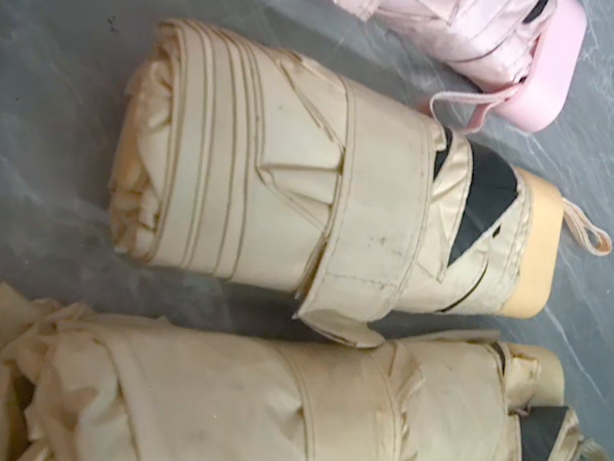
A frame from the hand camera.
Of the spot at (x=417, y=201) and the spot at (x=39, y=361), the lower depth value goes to the spot at (x=39, y=361).
